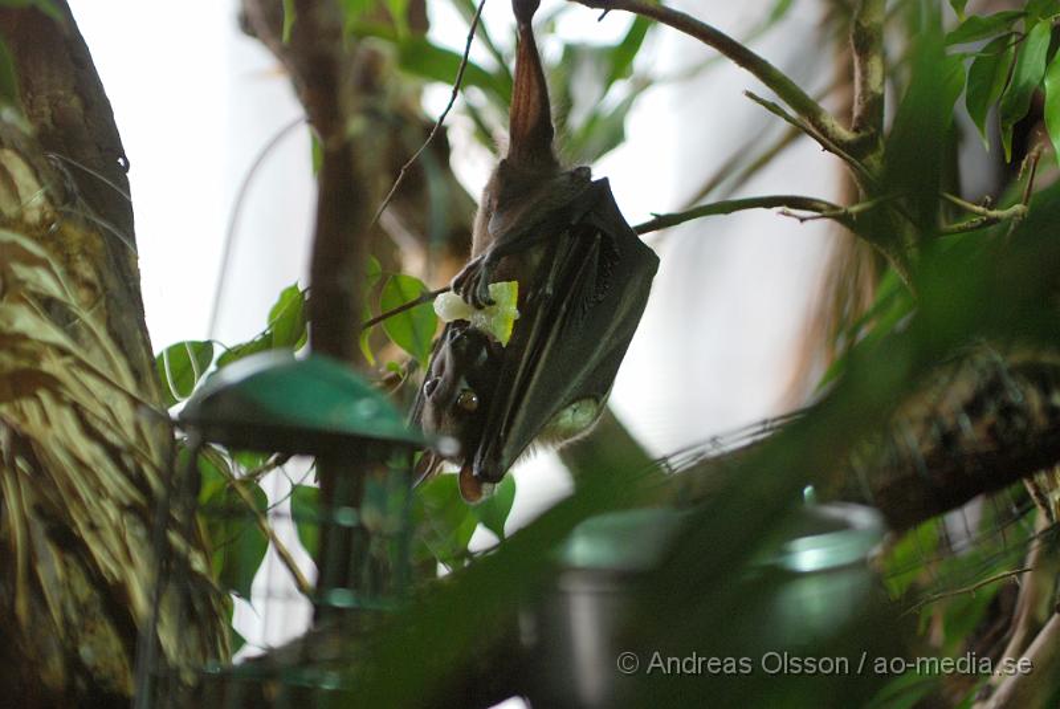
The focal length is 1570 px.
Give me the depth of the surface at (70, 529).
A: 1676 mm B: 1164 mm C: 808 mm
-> B
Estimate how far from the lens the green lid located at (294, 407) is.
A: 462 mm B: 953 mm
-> B
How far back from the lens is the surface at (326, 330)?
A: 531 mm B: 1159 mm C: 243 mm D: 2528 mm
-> B
